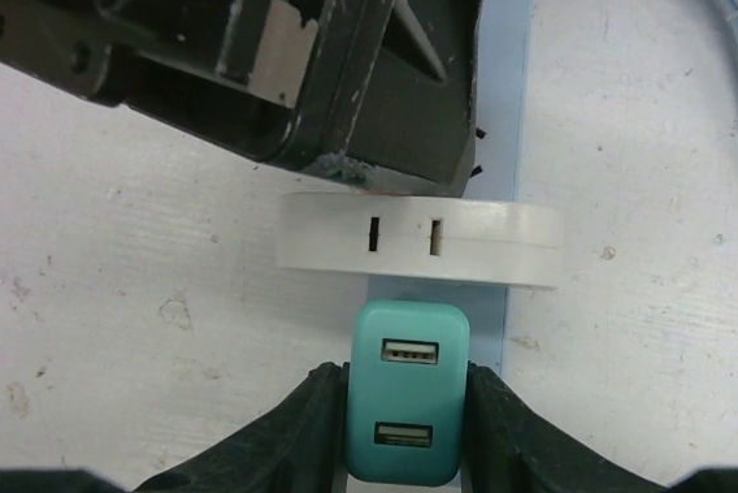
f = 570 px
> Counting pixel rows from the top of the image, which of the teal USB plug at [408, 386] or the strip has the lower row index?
The strip.
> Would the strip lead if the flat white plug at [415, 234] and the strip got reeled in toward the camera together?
No.
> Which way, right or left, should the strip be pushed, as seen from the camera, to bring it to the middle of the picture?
Left.
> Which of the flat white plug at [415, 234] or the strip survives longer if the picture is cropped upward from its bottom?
The strip.
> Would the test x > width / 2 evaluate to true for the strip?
Yes.
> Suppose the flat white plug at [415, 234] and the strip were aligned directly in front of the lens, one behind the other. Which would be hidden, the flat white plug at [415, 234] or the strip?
The strip.
